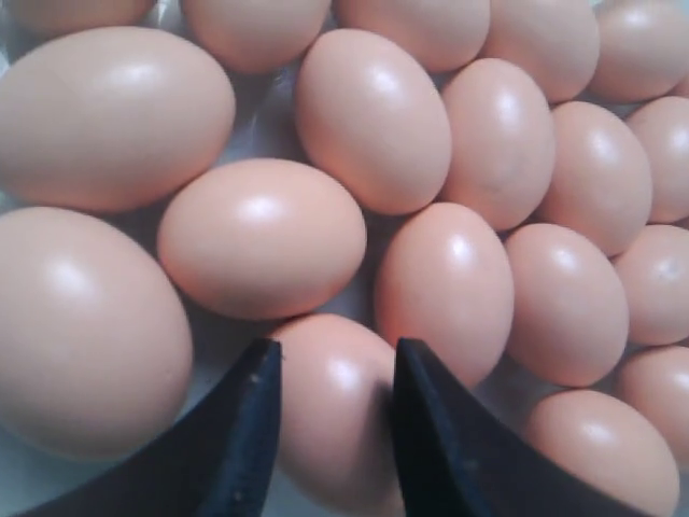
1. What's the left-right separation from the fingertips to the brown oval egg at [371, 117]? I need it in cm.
Right by 0.9 cm.
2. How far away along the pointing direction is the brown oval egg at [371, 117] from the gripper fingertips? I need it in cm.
4.3 cm.
